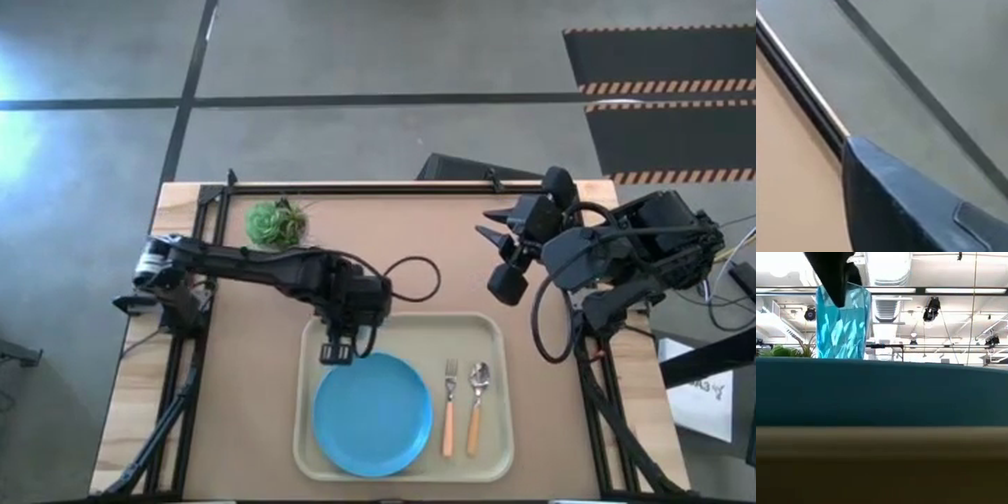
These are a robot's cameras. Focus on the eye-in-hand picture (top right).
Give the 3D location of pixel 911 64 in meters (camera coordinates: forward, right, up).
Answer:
(2.441, 0.127, 0.290)

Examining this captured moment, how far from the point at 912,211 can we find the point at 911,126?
83.75 inches

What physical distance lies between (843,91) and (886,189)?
208.5cm

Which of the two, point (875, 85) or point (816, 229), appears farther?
point (875, 85)

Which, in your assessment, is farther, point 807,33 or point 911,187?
point 807,33

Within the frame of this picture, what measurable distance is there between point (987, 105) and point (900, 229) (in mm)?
2441

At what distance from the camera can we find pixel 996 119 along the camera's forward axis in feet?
8.005

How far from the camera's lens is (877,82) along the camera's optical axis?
2.276 m

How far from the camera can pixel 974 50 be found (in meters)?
2.701

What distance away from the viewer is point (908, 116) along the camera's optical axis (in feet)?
7.303

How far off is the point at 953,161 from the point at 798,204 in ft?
5.190

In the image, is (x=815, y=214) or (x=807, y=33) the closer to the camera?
(x=815, y=214)

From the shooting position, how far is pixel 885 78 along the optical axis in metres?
2.309

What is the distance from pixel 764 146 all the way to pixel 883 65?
1713 mm

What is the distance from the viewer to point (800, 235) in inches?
24.40

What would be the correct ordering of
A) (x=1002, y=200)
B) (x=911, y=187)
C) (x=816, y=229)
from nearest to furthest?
(x=911, y=187) → (x=816, y=229) → (x=1002, y=200)

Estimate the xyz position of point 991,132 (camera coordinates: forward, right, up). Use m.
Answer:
(2.379, 0.458, -0.022)

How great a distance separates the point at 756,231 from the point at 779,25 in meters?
1.767

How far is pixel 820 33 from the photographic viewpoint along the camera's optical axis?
7.601 ft

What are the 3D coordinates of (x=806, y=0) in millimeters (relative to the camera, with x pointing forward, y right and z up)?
(2417, -364, 608)

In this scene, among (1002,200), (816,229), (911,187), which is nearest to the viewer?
(911,187)

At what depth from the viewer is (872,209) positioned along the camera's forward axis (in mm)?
92

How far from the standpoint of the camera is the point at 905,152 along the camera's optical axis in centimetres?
209.6
